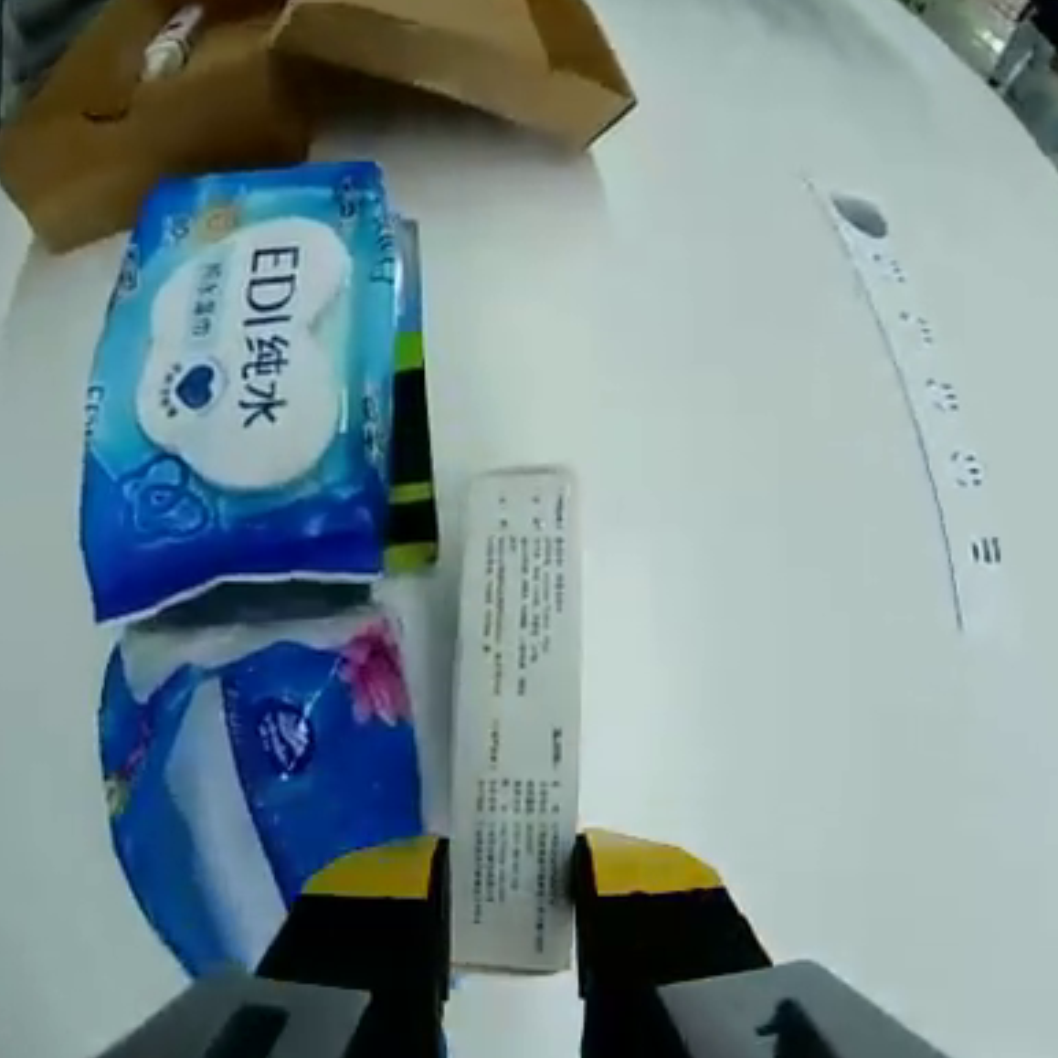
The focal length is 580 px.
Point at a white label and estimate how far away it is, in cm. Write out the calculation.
Pixel: (519, 664)
Opposite edges: (456, 717), (577, 720)
Size in the image = √((577 - 456)² + (720 - 717)²) = 121 px
Physical size ≈ 2.6 cm
Distance from the camera = focal length · physical size / size in the image = 580 · 2.6 / 121 = 12.5 cm
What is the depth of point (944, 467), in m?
0.223
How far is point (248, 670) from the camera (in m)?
0.135
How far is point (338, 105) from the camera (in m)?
0.235
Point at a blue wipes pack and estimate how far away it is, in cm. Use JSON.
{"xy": [239, 409], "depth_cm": 16.3}
